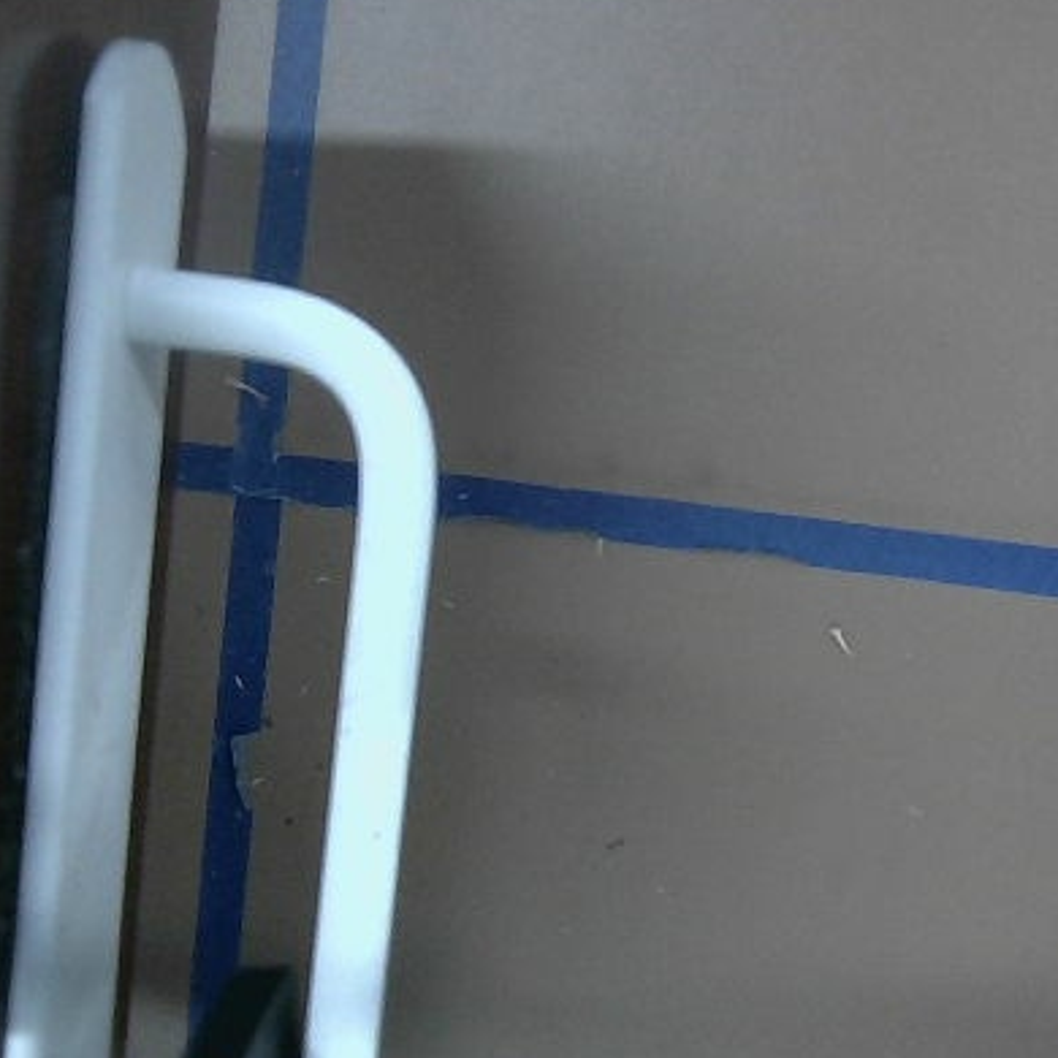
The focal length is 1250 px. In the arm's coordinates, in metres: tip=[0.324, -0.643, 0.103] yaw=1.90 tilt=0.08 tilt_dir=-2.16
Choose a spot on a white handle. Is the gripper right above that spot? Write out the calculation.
White handle: pixel (136, 307)
Going straight down, the gripper lands at: (669, 788)
Offset right in the picture ≈ -0.051 m
Offset up in the picture ≈ 0.081 m
Picture right, in the arm's axes = (cos(yaw), sin(yaw)) = (cos(1.90), sin(1.90)) = (-0.323, 0.946)
Picture up, in the arm's axes = (-sin(yaw), cos(yaw)) = (-0.946, -0.323)
Move = offset right × picture right + offset up × picture up = -0.051 × (-0.323, 0.946) + 0.081 × (-0.946, -0.323) = (-0.060, -0.074) m
New position = tip + move = (0.324, -0.643) + (-0.060, -0.074) = (0.264, -0.717) m
Length of the move = √((-0.060)² + (-0.074)²) = 0.095 m
Lined up (within 0.02 m)? 0.095 ≥ 0.02, so no
